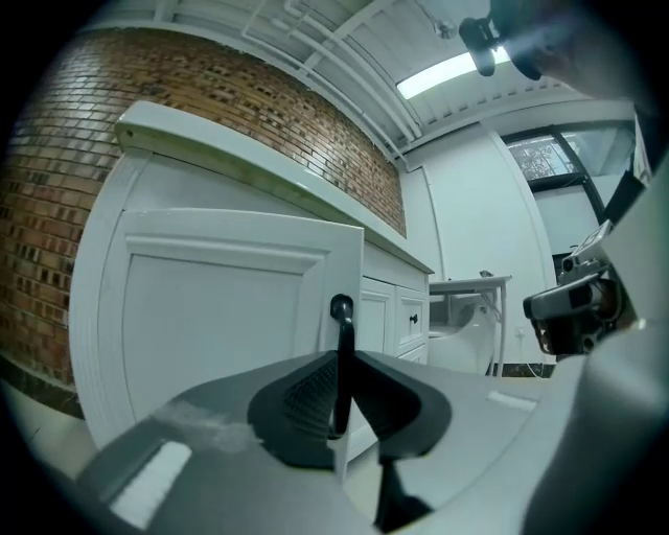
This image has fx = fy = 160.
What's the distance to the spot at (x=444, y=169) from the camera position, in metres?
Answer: around 1.456 m
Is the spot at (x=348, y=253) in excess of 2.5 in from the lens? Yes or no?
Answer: yes
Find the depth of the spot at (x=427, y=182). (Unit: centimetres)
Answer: around 159.5 cm
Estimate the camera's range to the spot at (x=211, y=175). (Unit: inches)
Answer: around 6.3 in
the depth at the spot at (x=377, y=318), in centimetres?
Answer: around 37.7 cm
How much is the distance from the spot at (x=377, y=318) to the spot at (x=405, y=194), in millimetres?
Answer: around 1933 mm
